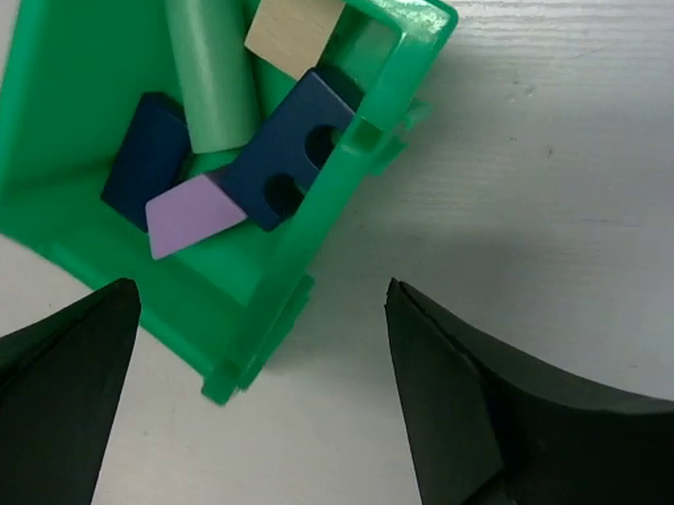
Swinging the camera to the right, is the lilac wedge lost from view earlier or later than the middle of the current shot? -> Earlier.
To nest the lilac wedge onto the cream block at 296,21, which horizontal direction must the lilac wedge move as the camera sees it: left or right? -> Right.
